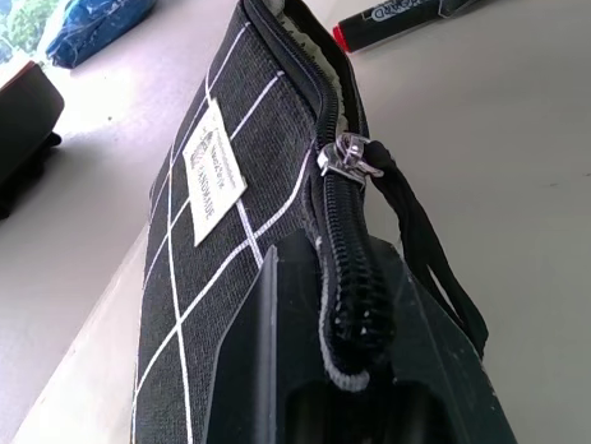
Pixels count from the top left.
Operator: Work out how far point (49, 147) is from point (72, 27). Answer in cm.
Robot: 22.7 cm
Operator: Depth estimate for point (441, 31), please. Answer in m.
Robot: 0.256 m
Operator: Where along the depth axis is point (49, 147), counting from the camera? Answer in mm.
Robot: 414 mm
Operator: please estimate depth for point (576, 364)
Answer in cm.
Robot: 12.0 cm
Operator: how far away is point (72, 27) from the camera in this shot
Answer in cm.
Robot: 56.7 cm
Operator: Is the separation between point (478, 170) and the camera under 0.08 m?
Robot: No
